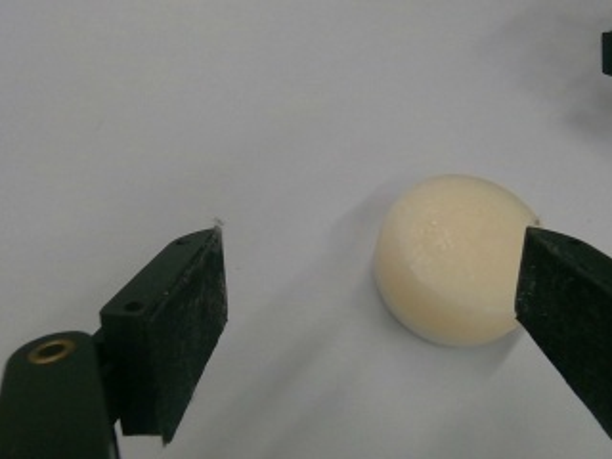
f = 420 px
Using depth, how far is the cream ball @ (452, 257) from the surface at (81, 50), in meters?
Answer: About 0.244 m
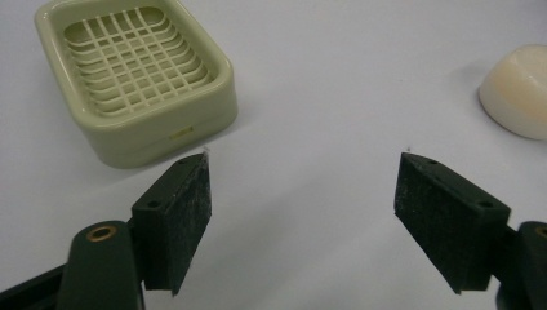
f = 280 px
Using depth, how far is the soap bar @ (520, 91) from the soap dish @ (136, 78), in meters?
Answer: About 0.240 m
